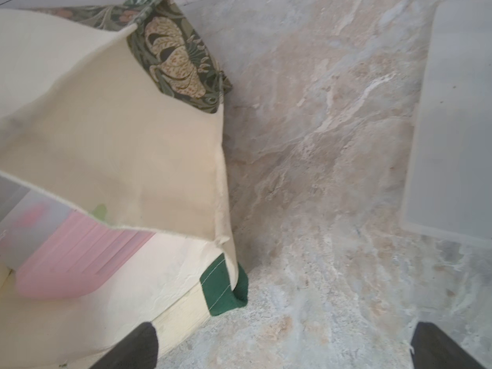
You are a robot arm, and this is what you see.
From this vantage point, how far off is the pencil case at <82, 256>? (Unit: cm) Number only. 27.6
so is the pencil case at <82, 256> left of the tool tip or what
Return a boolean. true
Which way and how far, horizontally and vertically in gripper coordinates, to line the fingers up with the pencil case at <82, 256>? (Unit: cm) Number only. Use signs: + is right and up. (-21.4, -10.1)
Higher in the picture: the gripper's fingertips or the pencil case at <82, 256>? the pencil case at <82, 256>
